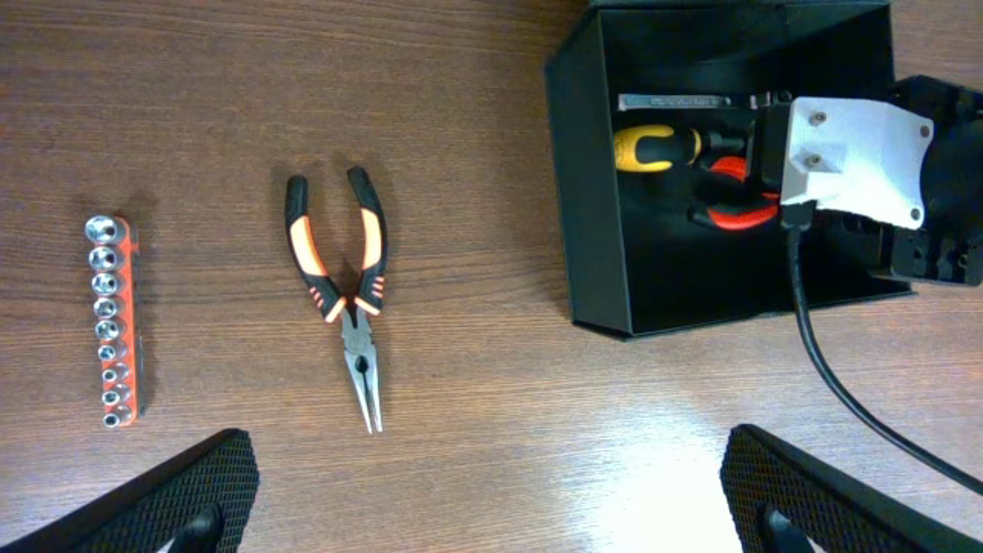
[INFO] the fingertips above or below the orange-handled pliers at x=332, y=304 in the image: below
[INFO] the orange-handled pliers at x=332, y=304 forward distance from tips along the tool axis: 19.0cm
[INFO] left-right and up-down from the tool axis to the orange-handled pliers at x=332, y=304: left 9.6cm / down 7.4cm
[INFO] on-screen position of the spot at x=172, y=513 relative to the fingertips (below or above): below
